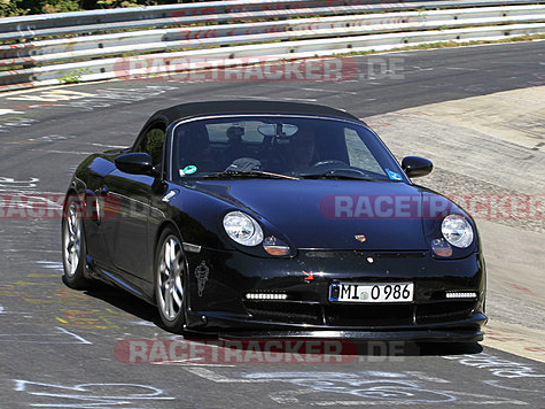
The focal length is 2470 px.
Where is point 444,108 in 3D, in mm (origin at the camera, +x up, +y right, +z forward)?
(1606, 2886, 41475)

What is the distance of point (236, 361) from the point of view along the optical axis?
1429 centimetres

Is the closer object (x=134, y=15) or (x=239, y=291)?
(x=239, y=291)

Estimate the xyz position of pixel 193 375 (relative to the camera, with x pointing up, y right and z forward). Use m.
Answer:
(-0.93, -0.43, 13.50)

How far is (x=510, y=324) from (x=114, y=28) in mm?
31497

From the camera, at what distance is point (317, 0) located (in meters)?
56.8

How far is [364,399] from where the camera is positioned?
42.0 feet

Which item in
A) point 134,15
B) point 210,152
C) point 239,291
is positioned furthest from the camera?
point 134,15

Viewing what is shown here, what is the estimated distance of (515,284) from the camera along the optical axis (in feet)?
75.8

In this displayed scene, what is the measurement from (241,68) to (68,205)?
32.1 m

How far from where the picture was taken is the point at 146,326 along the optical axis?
16.1m

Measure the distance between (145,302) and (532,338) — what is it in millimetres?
2812

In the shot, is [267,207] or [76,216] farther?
[76,216]

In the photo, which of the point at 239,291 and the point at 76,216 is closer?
the point at 239,291

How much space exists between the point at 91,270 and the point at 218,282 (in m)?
3.88

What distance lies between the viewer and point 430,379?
1391 centimetres

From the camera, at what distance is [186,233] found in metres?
15.1

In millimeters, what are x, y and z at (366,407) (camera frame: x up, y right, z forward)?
(-1022, 475, 12467)

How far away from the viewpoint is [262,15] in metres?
54.2

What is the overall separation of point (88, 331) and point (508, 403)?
12.0ft

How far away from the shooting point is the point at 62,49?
1833 inches

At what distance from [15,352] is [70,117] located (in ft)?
82.6

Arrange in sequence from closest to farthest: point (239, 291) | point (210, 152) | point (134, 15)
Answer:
point (239, 291), point (210, 152), point (134, 15)
